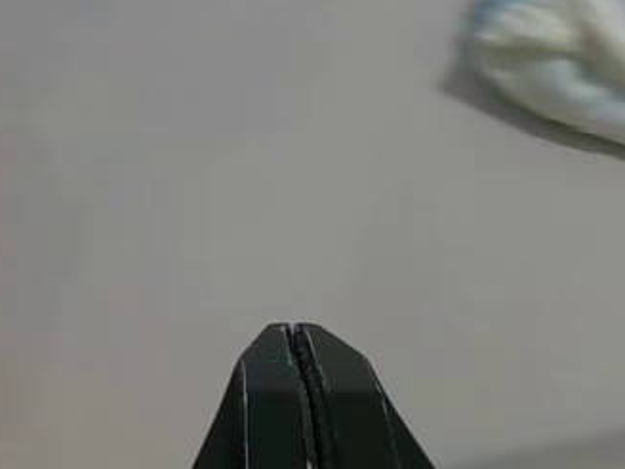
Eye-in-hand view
Q1. At what distance from the camera does the surface at column 296, row 355 appear?
A1. 0.095 m

Q2. What's the depth to the surface at column 500, row 75?
A2. 0.470 m

Q3. Is it the case that the surface at column 604, row 220 lies farther from the camera than the surface at column 242, row 414?
A3. yep

Q4. how far the surface at column 103, row 349 from the surface at column 604, row 220
A4. 0.277 m

Q5. Tell me which of the surface at column 450, row 122 and the surface at column 622, row 456 sits nearer to the lens.
A5. the surface at column 622, row 456

Q6. I'd like the distance from the camera to the surface at column 103, row 349.
A6. 0.405 m

Q7. Distance, the surface at column 242, row 414 to the surface at column 622, row 456?
A7. 0.349 m

